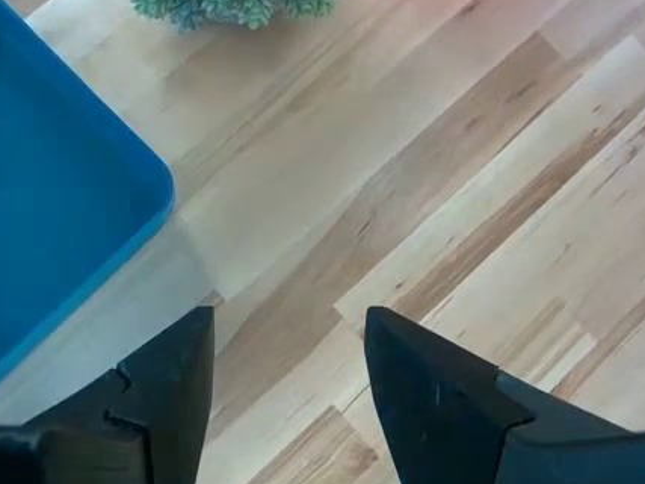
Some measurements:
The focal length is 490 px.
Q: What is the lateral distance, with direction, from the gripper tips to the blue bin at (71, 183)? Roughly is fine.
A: left: 12 cm
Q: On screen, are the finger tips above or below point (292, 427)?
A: above
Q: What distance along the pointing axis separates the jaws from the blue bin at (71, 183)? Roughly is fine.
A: 20 cm
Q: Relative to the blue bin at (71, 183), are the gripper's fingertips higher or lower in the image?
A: lower
